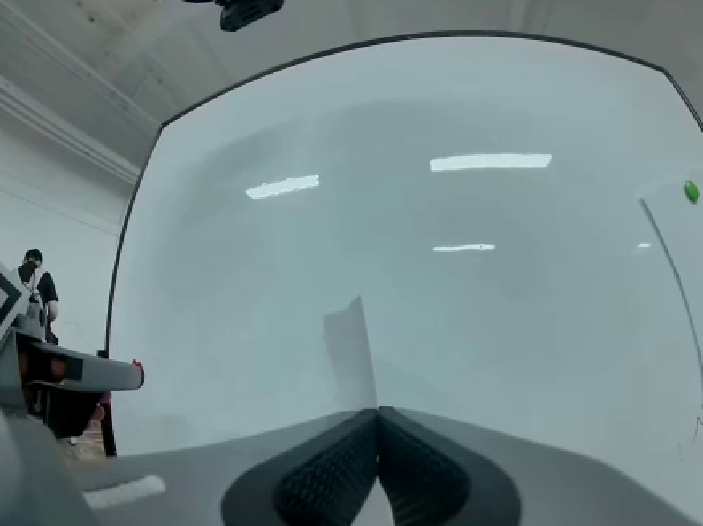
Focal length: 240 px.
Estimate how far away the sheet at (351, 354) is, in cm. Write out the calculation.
Physical size ≈ 4.1 cm
Edges: (329, 358), (369, 352)
Apparent size = √((369 - 329)² + (358 - 352)²) = 40 px
Depth = focal length × physical size / apparent size = 240 × 4.1 / 40 = 24.6 cm
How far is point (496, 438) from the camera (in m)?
0.185
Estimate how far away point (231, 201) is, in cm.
30.3
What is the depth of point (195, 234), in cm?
30.9
